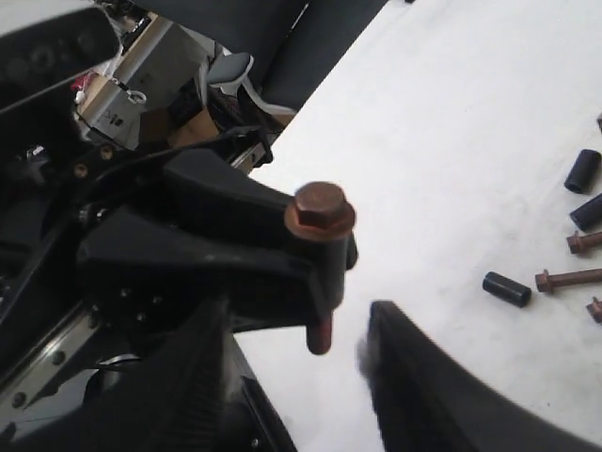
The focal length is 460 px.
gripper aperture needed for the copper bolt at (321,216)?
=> About 2 cm across.
